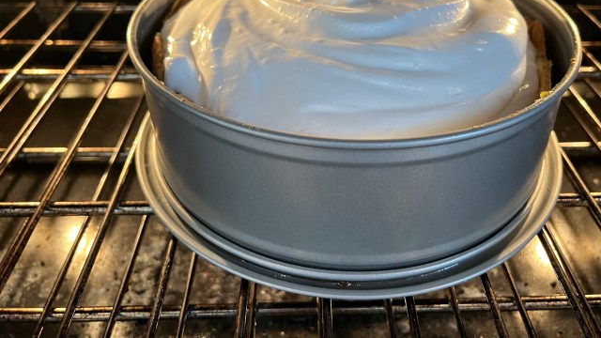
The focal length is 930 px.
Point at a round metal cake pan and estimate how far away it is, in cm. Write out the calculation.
Pixel: (349, 172)
Opposite edges: (158, 145), (537, 161)
Size in the image = √((537 − 158)² + (161 − 145)²) = 379 px
Physical size ≈ 20.8 cm
Depth = focal length × physical size ÷ size in the image = 930 × 20.8 ÷ 379 = 51.0 cm
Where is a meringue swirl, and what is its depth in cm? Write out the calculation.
Pixel: (353, 50)
Opposite edges: (167, 44), (533, 55)
Size in the image = √((533 − 167)² + (55 − 44)²) = 366 px
Physical size ≈ 21.5 cm
Depth = focal length × physical size ÷ size in the image = 930 × 21.5 ÷ 366 = 54.6 cm
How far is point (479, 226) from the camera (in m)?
0.531
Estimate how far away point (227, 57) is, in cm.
54.3
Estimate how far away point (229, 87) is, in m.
0.528
